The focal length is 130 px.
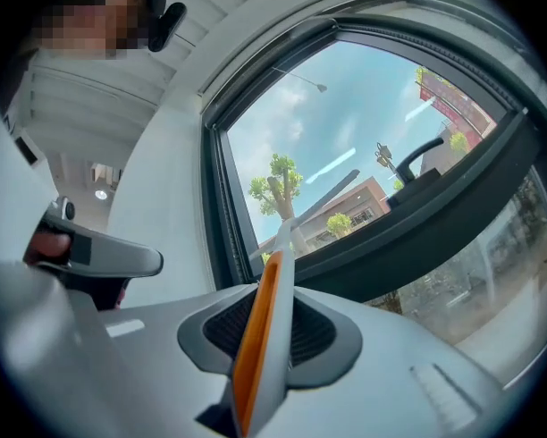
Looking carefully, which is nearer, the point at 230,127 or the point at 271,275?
the point at 271,275

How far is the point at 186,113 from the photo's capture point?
0.566 metres

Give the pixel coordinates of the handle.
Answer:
[263,338]

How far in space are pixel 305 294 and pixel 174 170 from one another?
49.9 centimetres

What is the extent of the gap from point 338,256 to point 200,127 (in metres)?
0.865

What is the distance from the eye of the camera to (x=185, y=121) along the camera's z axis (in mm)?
534

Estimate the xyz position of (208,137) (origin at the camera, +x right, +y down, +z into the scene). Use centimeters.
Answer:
(-31.7, -40.0, 56.6)

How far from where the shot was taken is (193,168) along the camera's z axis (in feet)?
1.465

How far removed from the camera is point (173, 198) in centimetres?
33.2

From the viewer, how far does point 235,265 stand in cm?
31.1

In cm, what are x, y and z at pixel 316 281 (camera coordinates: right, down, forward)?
(7.0, 10.1, 20.3)

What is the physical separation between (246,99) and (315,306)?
76.3cm

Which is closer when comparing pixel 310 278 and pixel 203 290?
pixel 310 278

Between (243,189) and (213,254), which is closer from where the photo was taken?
(213,254)

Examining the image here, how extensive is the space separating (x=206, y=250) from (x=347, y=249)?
0.329 m

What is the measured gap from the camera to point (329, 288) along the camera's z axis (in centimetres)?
19.1

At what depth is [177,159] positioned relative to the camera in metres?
0.402

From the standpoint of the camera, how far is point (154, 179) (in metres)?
0.302
